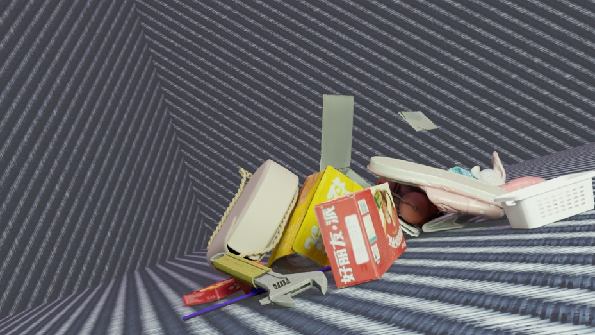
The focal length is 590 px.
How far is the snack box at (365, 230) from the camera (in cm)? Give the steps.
Opposite edges: (349, 194), (375, 280)
Actual span ≈ 12.9 cm
Apparent span = √((375 − 349)² + (280 − 194)²) = 90 px
Distance = focal length × actual span ÷ apparent span = 590 × 12.9 ÷ 90 = 84.6 cm
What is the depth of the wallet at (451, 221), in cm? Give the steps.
Opposite edges: (423, 225), (476, 217)
Actual span ≈ 9.8 cm
Apparent span = √((476 − 423)² + (225 − 217)²) = 54 px
Distance = focal length × actual span ÷ apparent span = 590 × 9.8 ÷ 54 = 107.1 cm
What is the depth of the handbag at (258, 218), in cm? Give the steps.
Opposite edges: (207, 262), (298, 178)
Actual span ≈ 22.6 cm
Apparent span = √((298 − 207)² + (262 − 178)²) = 124 px
Distance = focal length × actual span ÷ apparent span = 590 × 22.6 ÷ 124 = 107.5 cm
